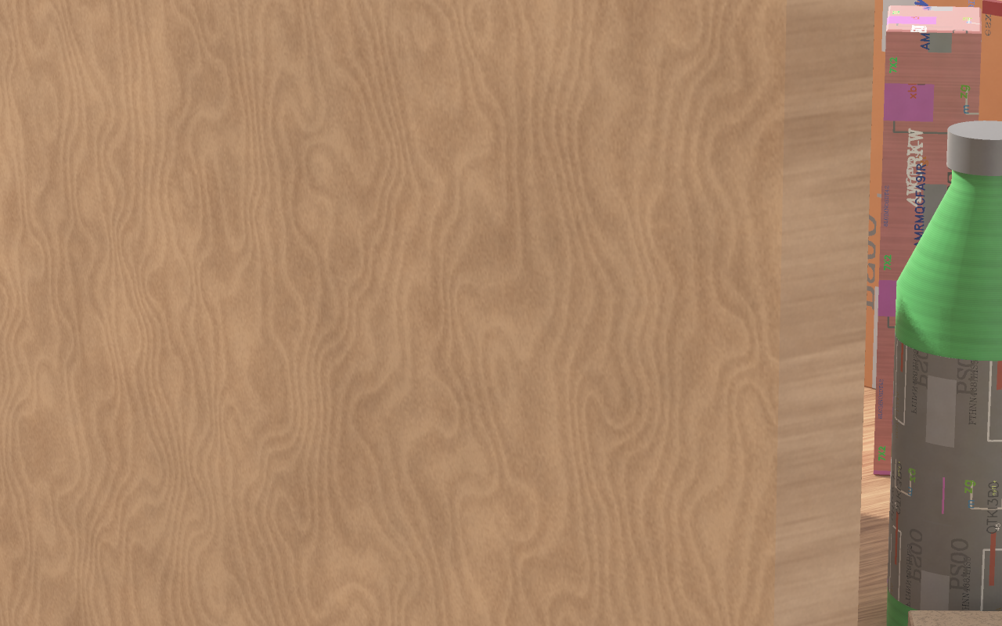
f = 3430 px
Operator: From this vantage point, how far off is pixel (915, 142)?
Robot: 4.6 feet
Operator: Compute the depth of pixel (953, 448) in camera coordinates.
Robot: 4.0 feet
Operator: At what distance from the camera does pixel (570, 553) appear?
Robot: 2.4 feet
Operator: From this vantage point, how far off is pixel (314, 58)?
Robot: 2.6 feet
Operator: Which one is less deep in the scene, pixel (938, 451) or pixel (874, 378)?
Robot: pixel (938, 451)
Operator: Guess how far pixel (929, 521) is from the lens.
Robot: 4.0 feet
